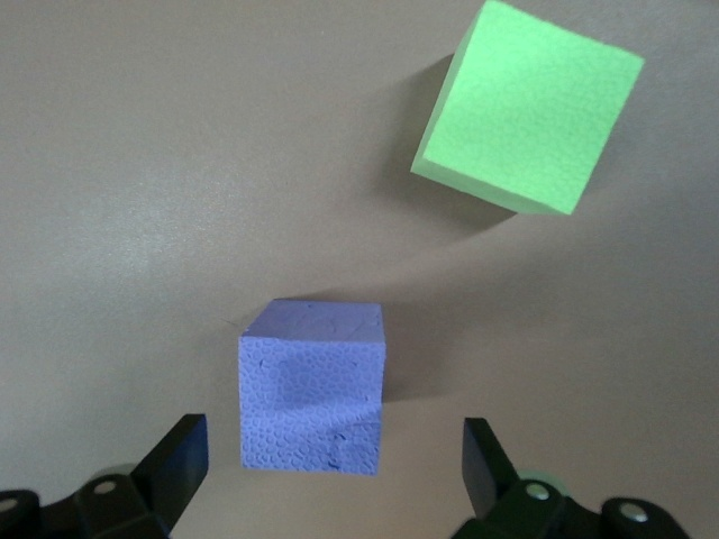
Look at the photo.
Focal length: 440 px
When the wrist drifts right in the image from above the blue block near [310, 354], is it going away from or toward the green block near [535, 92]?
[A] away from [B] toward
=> B
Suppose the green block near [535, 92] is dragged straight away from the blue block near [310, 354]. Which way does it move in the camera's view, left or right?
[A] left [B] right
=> B
